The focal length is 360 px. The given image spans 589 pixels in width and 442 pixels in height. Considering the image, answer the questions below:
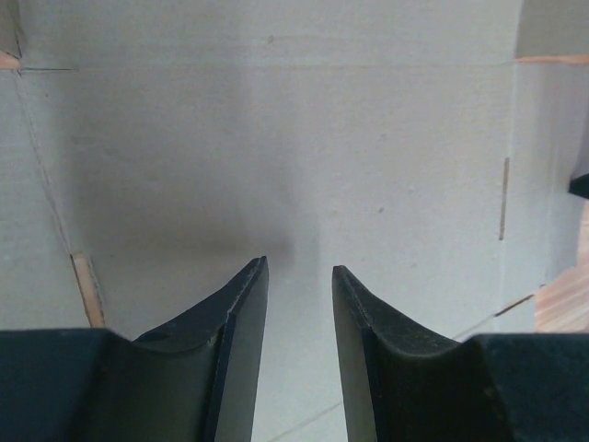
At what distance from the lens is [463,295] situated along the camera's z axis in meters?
0.25

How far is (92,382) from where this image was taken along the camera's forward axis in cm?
3.3

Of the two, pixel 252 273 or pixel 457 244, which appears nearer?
pixel 252 273

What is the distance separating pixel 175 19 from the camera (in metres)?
0.12

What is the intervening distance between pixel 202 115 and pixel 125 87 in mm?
27

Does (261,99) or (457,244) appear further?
(457,244)

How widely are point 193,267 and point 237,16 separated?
0.318 ft

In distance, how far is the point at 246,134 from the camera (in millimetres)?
143

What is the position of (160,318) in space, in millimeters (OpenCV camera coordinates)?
(-55, 37, 141)

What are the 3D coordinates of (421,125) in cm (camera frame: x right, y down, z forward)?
(6.6, -5.3, 19.3)

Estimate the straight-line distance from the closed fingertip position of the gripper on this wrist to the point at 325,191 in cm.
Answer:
4.1

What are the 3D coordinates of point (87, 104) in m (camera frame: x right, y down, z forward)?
(-0.068, -0.038, 0.113)

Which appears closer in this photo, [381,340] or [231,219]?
[381,340]

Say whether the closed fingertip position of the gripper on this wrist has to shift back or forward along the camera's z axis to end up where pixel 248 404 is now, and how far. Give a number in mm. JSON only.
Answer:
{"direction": "back", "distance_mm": 47}

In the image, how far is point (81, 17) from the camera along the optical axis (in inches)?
4.26

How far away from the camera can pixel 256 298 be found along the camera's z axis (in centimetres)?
11.6

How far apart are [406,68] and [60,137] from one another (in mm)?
154

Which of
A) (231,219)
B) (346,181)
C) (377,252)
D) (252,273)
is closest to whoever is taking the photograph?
(252,273)

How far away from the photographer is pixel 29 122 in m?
0.11

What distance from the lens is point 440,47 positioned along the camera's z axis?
189 mm

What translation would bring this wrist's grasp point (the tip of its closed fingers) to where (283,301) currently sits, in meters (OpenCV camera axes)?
(-0.007, 0.018, 0.021)

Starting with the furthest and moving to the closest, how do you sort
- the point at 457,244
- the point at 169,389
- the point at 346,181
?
the point at 457,244, the point at 346,181, the point at 169,389

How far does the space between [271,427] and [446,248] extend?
145 millimetres

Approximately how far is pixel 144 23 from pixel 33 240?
0.08 meters

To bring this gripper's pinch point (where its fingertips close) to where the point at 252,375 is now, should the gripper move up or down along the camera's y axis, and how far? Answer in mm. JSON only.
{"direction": "down", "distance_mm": 28}

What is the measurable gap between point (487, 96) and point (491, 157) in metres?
0.04

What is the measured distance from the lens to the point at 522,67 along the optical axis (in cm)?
23.0
